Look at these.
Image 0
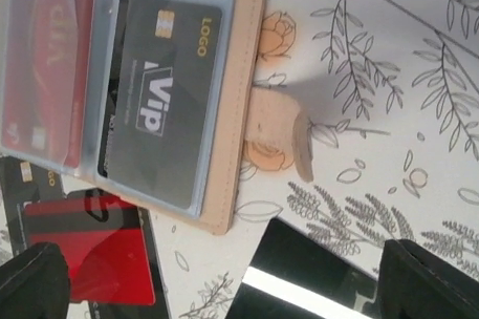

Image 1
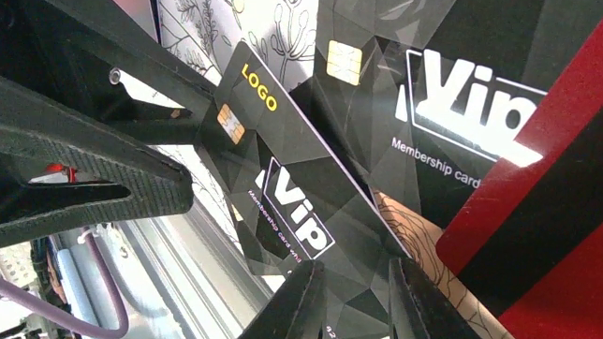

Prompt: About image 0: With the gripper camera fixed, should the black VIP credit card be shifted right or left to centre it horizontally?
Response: Right

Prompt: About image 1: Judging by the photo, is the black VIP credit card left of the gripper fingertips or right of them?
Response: Right

